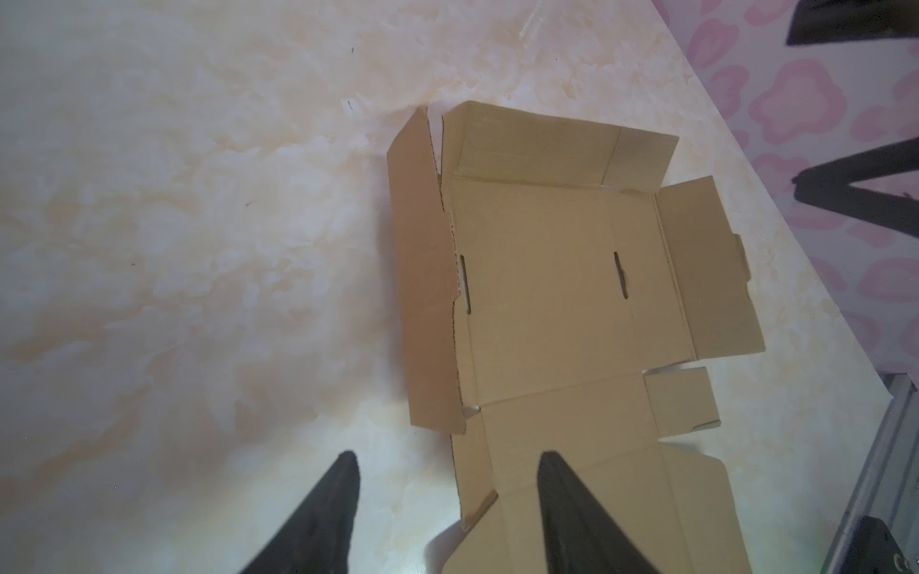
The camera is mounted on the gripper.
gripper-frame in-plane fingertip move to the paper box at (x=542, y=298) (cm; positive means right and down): (+7.6, +3.1)
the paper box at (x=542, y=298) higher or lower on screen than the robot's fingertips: higher
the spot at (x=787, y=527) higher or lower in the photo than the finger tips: lower
